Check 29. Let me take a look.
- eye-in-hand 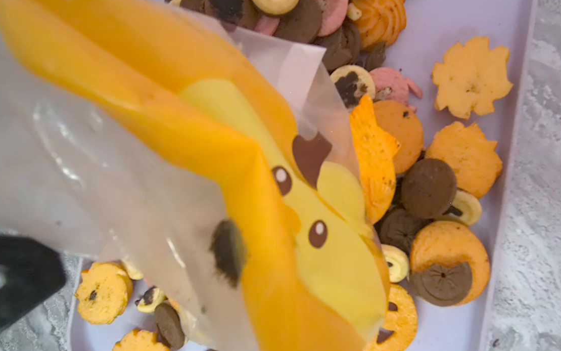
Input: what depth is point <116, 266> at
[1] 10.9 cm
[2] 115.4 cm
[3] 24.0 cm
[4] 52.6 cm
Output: 3
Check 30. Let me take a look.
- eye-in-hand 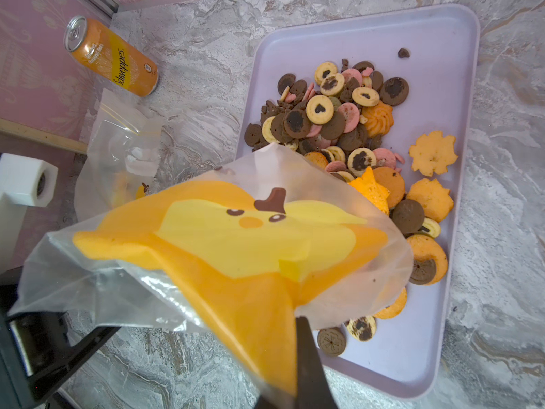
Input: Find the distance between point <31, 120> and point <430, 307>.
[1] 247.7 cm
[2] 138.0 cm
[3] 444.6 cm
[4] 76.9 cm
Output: 4
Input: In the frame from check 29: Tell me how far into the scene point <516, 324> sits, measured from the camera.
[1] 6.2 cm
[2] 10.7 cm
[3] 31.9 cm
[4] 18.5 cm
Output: 4
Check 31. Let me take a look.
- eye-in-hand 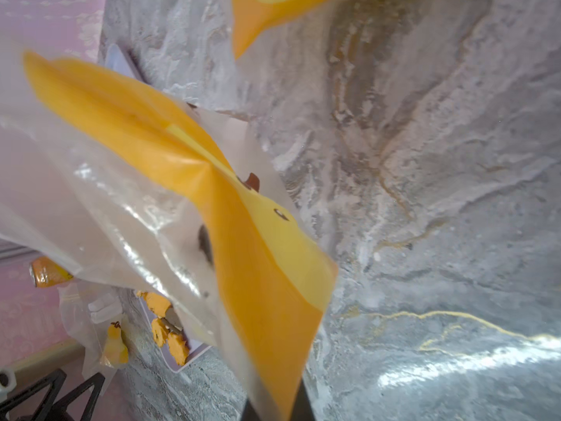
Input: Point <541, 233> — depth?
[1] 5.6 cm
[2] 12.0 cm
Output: 2
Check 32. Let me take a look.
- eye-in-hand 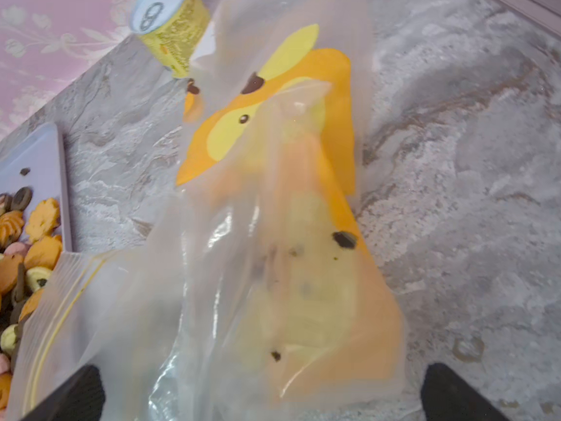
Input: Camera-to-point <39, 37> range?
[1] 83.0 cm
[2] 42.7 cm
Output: 2
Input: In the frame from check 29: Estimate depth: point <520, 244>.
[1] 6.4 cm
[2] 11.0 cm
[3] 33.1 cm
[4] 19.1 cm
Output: 4
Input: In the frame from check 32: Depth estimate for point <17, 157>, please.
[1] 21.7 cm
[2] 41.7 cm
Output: 2
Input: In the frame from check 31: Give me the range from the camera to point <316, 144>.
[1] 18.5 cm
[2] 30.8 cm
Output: 1
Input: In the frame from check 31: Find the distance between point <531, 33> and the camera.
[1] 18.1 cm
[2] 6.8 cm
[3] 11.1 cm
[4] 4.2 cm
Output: 3
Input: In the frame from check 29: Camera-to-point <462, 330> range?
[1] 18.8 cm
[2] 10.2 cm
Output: 1
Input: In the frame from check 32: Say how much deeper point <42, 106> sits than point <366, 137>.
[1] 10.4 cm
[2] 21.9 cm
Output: 2
